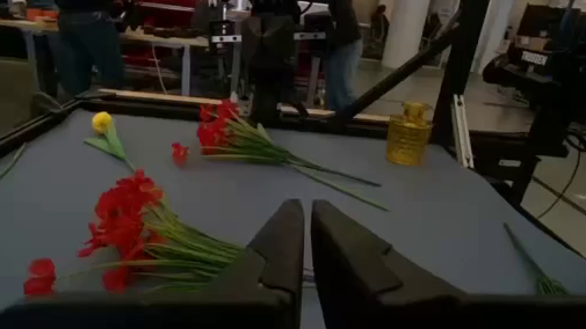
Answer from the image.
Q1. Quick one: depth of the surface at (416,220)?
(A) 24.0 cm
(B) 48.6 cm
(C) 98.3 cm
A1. B

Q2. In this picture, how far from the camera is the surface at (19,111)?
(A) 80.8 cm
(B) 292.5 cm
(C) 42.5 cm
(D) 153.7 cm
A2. B

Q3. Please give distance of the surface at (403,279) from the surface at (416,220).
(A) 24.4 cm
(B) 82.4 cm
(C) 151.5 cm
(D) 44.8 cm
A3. D

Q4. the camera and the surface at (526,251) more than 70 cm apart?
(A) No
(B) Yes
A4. A

